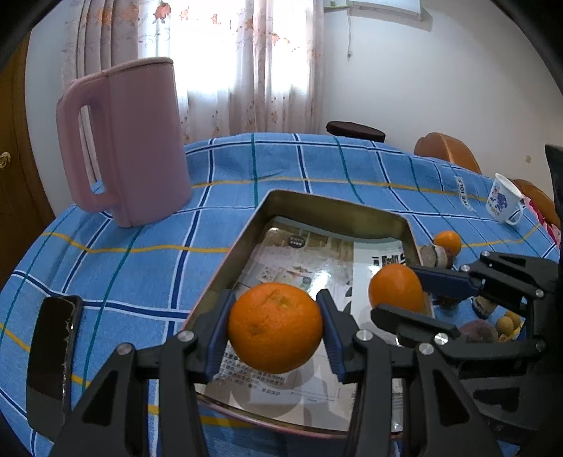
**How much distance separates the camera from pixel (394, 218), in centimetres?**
I'd say 20 cm.

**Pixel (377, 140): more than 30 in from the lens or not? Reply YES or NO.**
YES.

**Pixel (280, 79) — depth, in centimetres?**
Approximately 137 cm.

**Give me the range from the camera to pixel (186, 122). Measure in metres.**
That's 0.88 m.

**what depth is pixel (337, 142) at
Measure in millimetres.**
The depth is 359 mm.

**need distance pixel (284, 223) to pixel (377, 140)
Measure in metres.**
1.99 m or so.

